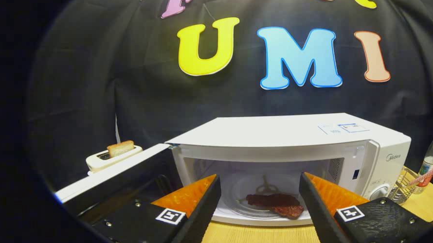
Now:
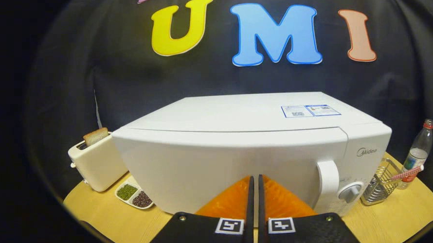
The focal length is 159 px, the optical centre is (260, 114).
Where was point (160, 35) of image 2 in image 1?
[188, 54]
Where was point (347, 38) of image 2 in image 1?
[363, 60]
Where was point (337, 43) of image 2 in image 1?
[355, 65]
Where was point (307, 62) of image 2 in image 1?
[328, 86]
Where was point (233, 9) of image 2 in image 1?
[259, 33]
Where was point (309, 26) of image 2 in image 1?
[330, 50]
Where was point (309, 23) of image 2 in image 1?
[329, 47]
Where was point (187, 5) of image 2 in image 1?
[214, 25]
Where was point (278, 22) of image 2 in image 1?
[301, 46]
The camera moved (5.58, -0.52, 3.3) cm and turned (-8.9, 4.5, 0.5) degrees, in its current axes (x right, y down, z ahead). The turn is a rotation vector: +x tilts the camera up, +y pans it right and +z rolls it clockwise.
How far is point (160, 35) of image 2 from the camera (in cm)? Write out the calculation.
In image 1: (188, 54)
Lens distortion: too large to triangulate
Depth by eye: about 51.5 cm
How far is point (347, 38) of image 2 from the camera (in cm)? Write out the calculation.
In image 1: (363, 60)
Lens distortion: too large to triangulate
Depth by eye: about 52.5 cm
